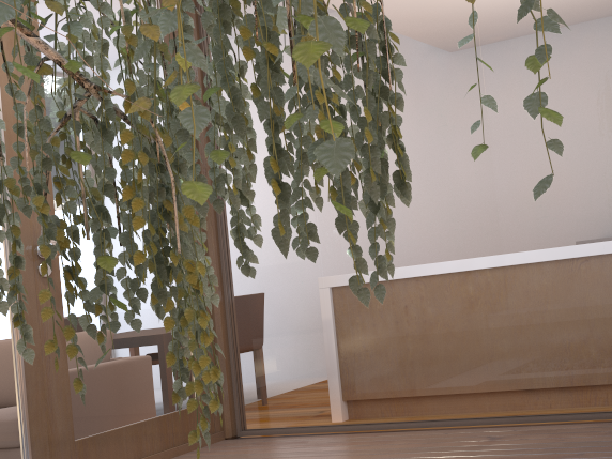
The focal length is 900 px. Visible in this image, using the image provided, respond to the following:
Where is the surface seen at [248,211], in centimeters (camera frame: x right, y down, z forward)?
(-9, -3, 164)

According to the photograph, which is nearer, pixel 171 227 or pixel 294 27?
pixel 294 27

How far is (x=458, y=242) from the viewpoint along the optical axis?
3.92 metres

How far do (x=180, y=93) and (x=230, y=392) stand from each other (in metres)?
4.10

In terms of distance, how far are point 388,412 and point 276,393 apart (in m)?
0.63

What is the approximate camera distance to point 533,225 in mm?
3718

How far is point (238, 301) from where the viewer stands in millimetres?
4617

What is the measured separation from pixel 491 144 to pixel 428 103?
37 centimetres

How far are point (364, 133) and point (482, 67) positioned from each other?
2.87 metres

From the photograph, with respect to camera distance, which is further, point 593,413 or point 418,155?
point 418,155

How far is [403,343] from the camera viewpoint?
161 inches

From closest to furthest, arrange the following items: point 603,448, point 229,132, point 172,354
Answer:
point 172,354, point 229,132, point 603,448

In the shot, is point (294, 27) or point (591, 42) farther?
point (591, 42)

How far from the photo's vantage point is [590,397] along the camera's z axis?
3.58 meters

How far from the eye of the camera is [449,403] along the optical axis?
395cm

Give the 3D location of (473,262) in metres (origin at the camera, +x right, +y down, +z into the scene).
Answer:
(0.73, 0.15, 3.88)

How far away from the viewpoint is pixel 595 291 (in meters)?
3.56

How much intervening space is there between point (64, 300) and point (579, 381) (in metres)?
2.14

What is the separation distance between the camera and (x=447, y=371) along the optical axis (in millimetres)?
3958

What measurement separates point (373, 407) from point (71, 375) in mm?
1291

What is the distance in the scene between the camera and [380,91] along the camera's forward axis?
121 cm

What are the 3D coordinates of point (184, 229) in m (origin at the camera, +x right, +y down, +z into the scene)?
(-0.18, 0.00, 1.43)

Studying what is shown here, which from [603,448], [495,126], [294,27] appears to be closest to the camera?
[294,27]
